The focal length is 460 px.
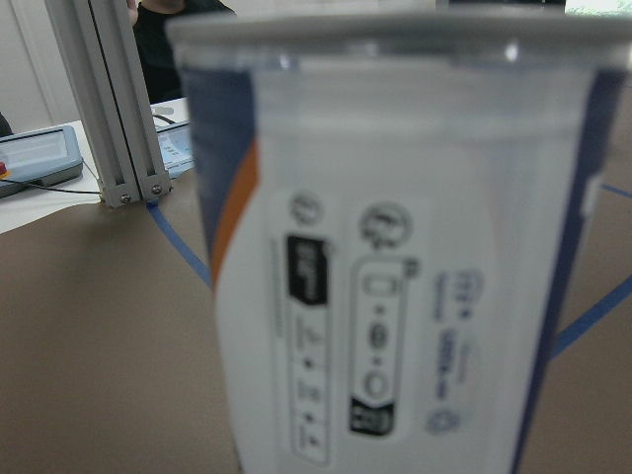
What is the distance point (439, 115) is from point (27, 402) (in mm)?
307

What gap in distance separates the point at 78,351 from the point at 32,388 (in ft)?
0.115

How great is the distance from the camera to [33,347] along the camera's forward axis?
31.8 cm

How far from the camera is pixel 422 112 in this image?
76mm

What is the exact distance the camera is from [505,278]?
0.310 ft

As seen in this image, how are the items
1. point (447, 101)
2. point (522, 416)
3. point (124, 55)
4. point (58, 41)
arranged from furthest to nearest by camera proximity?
1. point (124, 55)
2. point (58, 41)
3. point (522, 416)
4. point (447, 101)

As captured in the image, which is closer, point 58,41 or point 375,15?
point 375,15

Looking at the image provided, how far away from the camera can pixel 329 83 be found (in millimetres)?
77

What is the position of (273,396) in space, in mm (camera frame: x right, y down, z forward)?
(-10, 35, 102)

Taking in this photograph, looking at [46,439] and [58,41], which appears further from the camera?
[58,41]

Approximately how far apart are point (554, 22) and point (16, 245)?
0.473m

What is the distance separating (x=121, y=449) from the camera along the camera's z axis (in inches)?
9.86

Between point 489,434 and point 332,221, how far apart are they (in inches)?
2.85

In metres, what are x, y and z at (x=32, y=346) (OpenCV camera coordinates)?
(-0.198, 0.075, 0.318)

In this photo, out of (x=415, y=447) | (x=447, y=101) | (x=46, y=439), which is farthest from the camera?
(x=46, y=439)

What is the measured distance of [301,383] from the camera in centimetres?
9.6

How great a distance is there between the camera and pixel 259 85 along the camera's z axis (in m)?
0.081

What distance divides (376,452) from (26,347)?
1.010 feet

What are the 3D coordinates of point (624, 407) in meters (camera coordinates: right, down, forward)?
(0.176, 0.096, 0.260)

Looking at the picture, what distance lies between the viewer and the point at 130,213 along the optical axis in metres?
0.464

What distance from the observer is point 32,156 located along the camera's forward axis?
2.647 ft

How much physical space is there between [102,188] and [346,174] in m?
0.419

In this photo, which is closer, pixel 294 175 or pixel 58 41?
pixel 294 175
